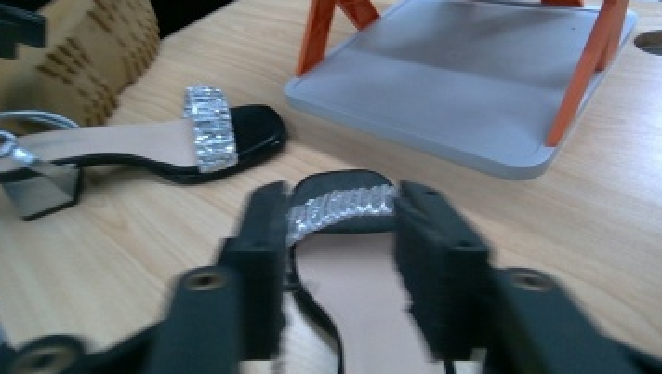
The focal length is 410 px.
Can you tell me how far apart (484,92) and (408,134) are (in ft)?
0.27

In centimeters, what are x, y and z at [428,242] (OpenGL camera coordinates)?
(1.9, -1.1, -8.0)

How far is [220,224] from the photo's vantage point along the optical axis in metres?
0.29

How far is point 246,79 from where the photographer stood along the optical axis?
443 millimetres

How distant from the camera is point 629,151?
0.931 feet

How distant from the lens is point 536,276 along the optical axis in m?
0.07

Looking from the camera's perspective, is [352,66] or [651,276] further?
[352,66]

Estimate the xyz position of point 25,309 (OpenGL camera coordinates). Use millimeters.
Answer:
(-207, -83, -260)

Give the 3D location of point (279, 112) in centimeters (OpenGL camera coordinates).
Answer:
(-4.9, 7.1, -38.6)

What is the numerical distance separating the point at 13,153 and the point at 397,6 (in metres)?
0.42

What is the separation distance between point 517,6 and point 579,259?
0.32m

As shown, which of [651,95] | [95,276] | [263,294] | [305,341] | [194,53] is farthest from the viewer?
[194,53]

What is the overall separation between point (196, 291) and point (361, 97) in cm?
31.7

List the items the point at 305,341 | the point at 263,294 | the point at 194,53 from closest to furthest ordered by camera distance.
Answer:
the point at 263,294 → the point at 305,341 → the point at 194,53

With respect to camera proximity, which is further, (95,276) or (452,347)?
(95,276)

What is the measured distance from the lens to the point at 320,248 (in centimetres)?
25.1

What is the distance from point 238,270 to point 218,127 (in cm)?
25.9

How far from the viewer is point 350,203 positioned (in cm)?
22.0

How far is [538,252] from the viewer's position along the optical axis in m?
0.24

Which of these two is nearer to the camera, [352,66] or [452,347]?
[452,347]

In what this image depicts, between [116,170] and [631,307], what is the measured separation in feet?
1.26

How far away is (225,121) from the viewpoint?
32.1 centimetres

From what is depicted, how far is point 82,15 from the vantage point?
0.41 metres
